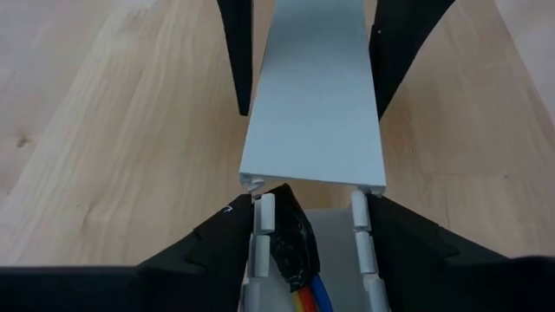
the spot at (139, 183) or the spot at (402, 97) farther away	the spot at (402, 97)
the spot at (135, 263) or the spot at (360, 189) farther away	the spot at (135, 263)
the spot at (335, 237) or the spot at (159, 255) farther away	the spot at (335, 237)
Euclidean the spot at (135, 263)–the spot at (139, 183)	42 mm
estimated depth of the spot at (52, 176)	150 mm
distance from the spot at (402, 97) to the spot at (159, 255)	168 mm
